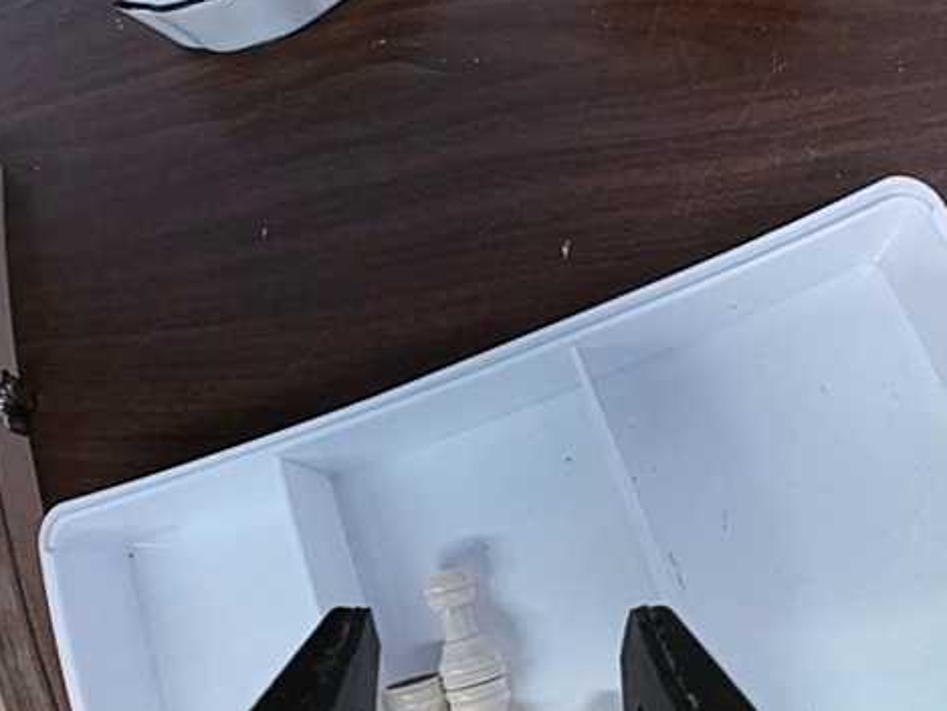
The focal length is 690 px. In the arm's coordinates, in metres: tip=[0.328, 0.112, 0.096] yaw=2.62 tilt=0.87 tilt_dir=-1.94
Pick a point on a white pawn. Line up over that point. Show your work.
White pawn: at (471, 667)
Going straight down, the gripper lands at: (558, 616)
Error right in the image ≈ -0.023 m
Error up in the image ≈ -0.013 m
Image right, in the arm's axes = (cos(yaw), sin(yaw)) = (cos(2.62), sin(2.62)) = (-0.867, 0.498)
Image up, in the arm's axes = (-sin(yaw), cos(yaw)) = (-0.498, -0.867)
Move = error right × image right + error up × image up = -0.023 × (-0.867, 0.498) + (-0.013) × (-0.498, -0.867) = (0.026, 0.000) m
Target = tip + move = (0.328, 0.112) + (0.026, 0.000) = (0.354, 0.112) m
Length of the move = √(0.026² + 0.000²) = 0.026 m
Already lined up (within 0.02 m)? 0.026 ≥ 0.02, so no
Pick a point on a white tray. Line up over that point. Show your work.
White tray: at (798, 443)
Going straight down, the gripper lands at: (558, 616)
Error right in the image ≈ 0.069 m
Error up in the image ≈ 0.042 m
Image right, in the arm's axes = (cos(yaw), sin(yaw)) = (cos(2.62), sin(2.62)) = (-0.867, 0.498)
Image up, in the arm's axes = (-sin(yaw), cos(yaw)) = (-0.498, -0.867)
Move = error right × image right + error up × image up = 0.069 × (-0.867, 0.498) + 0.042 × (-0.498, -0.867) = (-0.081, -0.002) m
Target = tip + move = (0.328, 0.112) + (-0.081, -0.002) = (0.247, 0.110) m
Length of the move = √((-0.081)² + (-0.002)²) = 0.081 m
Already lined up (within 0.02 m)? 0.081 ≥ 0.02, so no
